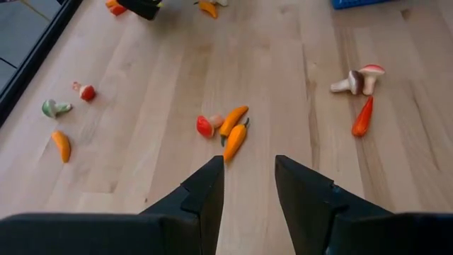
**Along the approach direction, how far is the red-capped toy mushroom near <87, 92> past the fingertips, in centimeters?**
25.9 cm

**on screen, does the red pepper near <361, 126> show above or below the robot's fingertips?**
above

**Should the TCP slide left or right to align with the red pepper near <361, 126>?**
right

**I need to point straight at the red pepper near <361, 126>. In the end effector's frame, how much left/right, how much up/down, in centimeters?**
right: 13.5 cm / down: 2.6 cm

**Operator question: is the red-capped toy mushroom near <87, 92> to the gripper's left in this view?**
yes

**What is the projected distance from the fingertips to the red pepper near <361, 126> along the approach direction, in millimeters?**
140 mm

